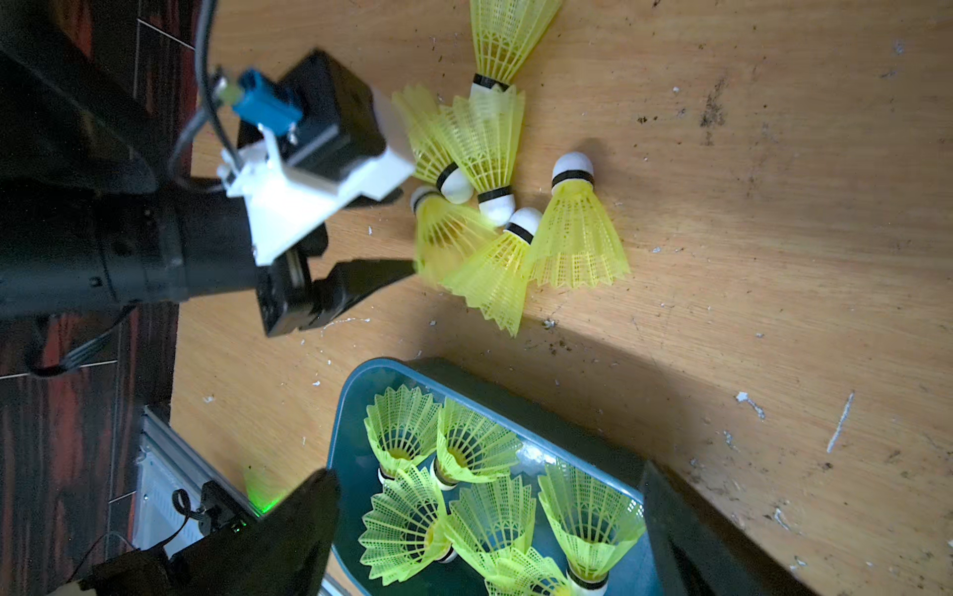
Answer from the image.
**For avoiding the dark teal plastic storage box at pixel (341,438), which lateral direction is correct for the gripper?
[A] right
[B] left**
A

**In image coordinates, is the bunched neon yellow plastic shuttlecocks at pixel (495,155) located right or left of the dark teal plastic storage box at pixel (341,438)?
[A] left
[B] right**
B

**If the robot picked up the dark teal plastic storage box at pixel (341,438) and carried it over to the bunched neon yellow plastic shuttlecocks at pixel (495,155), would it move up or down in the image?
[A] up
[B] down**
A

